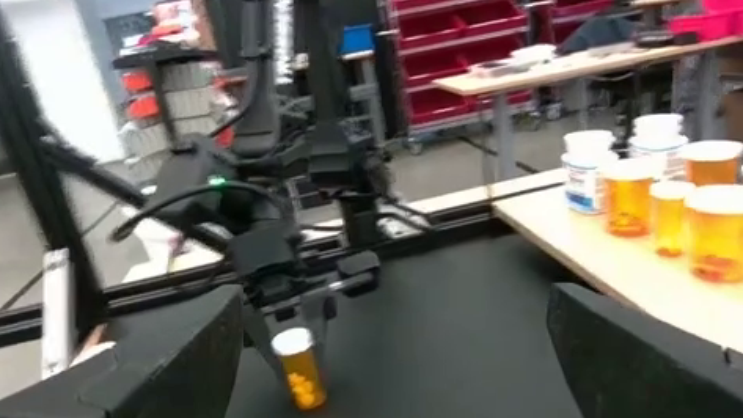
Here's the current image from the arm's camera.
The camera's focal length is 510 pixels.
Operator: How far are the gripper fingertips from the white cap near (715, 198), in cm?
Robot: 38.4 cm
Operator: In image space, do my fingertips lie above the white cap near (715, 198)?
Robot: no
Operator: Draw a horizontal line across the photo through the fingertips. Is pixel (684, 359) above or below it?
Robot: below
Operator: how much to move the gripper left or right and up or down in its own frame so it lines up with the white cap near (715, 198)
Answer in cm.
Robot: right by 26.9 cm and down by 6.6 cm
